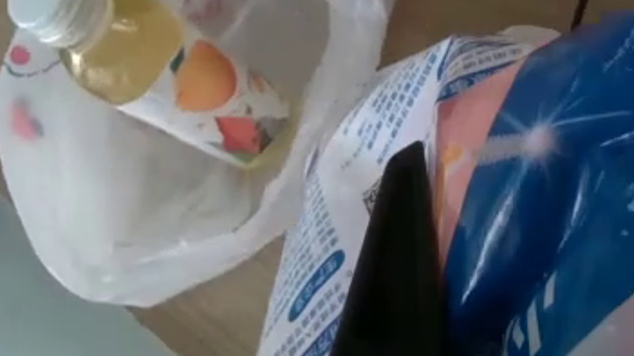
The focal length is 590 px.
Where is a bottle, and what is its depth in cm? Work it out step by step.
Pixel: (138, 56)
Edges: (112, 103), (179, 18)
Apparent size = √((179 − 112)² + (103 − 18)²) = 108 px
Actual size ≈ 5.8 cm
Distance = focal length × actual size / apparent size = 590 × 5.8 / 108 = 31.7 cm
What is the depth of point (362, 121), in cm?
13.7
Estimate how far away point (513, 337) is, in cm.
7.7
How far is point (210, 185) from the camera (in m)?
0.42
